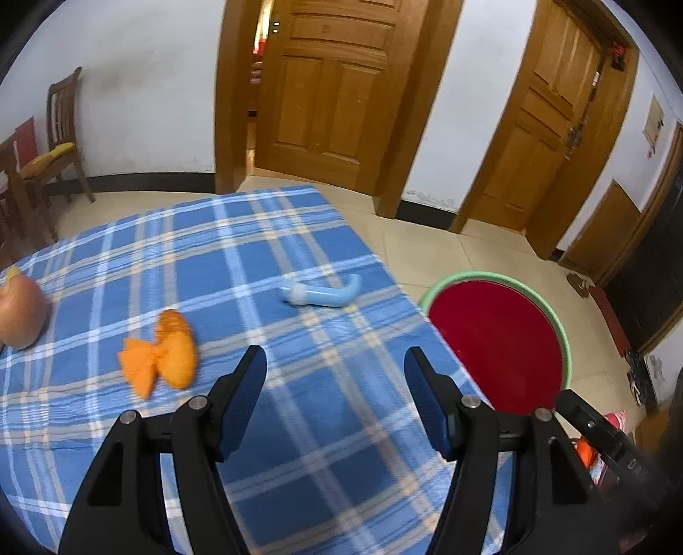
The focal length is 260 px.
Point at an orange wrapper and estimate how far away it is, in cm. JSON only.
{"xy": [164, 352], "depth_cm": 14.6}
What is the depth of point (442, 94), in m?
0.875
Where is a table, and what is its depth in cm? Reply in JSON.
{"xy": [299, 427], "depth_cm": 15.4}
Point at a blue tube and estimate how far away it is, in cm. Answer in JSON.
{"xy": [320, 293], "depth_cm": 21.7}
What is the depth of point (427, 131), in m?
1.022
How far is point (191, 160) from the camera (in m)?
1.120
